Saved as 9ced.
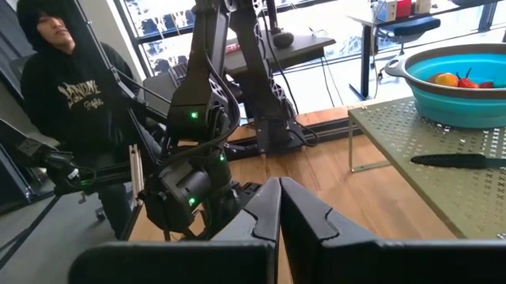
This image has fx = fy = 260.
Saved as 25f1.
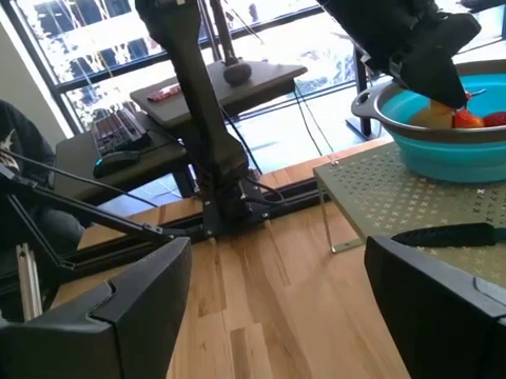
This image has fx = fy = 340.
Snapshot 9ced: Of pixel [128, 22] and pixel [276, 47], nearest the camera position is pixel [276, 47].
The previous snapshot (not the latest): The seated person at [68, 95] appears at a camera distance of 1180 millimetres.
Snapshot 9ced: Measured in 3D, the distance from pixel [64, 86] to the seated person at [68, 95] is 41 millimetres.
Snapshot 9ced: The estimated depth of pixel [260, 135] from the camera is 714 millimetres.
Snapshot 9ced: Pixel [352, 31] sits 3353 millimetres from the camera.
